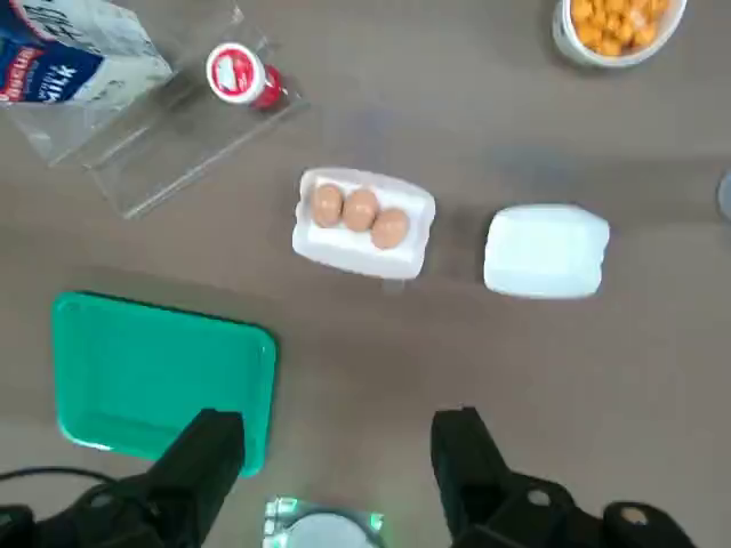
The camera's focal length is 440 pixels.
Q1. Kindly provide the distance between the point at 70,201 and the point at 553,46.
a: 668 mm
b: 3044 mm
c: 1427 mm
A1. a

Q2. Which of the point at 2,210 or the point at 553,46 is the shorter distance from the camera?
a: the point at 553,46
b: the point at 2,210
A2. a

Q3. If I'm looking through this camera, how far away is the point at 442,260?
a: 1053 mm
b: 196 mm
c: 601 mm
d: 343 mm
A3. c

Q4. As seen in the photo, which lies farther from the camera: the point at 612,134 or the point at 347,522?
a: the point at 612,134
b: the point at 347,522
A4. b

Q5. How far is the point at 70,201 from where the picture was taken?
a: 1476 mm
b: 956 mm
c: 619 mm
A5. c

Q6. Looking at this photo, what's the depth of the point at 645,475?
a: 1309 mm
b: 4937 mm
c: 674 mm
d: 2543 mm
A6. c

Q7. how far the point at 347,522 from the point at 2,210
a: 197 mm
b: 104 mm
c: 708 mm
d: 374 mm
A7. c

